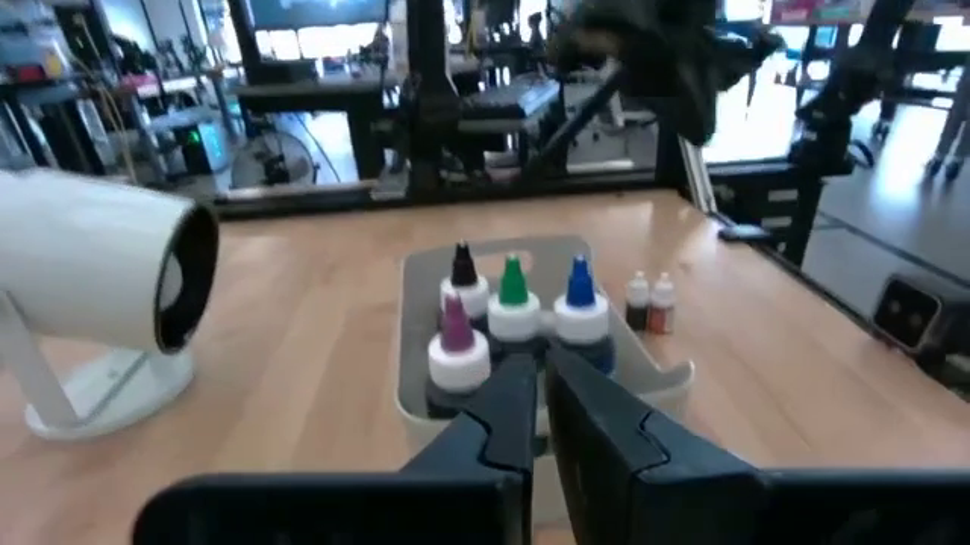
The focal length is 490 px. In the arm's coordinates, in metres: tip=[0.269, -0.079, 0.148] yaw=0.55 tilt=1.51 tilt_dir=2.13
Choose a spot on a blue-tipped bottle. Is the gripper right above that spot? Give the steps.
Blue-tipped bottle: pixel (581, 309)
Where the gripper would land: below the picture
Error right in the picture ≈ 0.033 m
Error up in the picture ≈ 0.123 m
Picture right, in the arm's axes = (cos(yaw), sin(yaw)) = (cos(0.55), sin(0.55)) = (0.853, 0.523)
Picture up, in the arm's axes = (-sin(yaw), cos(yaw)) = (-0.523, 0.853)
Move = error right × picture right + error up × picture up = 0.033 × (0.853, 0.523) + 0.123 × (-0.523, 0.853) = (-0.036, 0.122) m
Target = tip + move = (0.269, -0.079) + (-0.036, 0.122) = (0.233, 0.043) m
Length of the move = √((-0.036)² + 0.122²) = 0.127 m
Lined up (within 0.02 m)? 0.127 ≥ 0.02, so no
